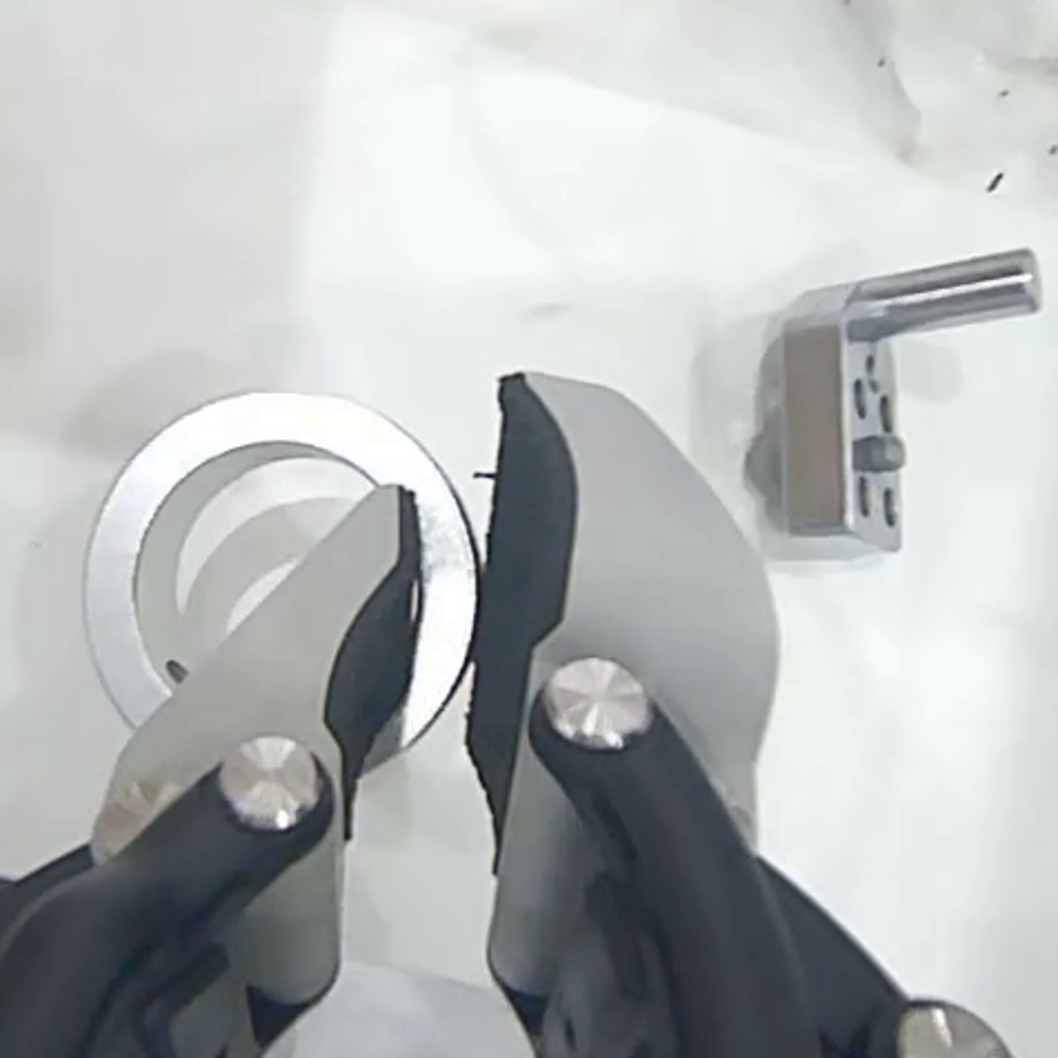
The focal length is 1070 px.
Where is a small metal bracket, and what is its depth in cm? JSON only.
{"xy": [861, 403], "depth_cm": 16.2}
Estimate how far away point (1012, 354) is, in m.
0.181
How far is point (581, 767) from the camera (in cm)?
8.1
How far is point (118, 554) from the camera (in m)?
0.155
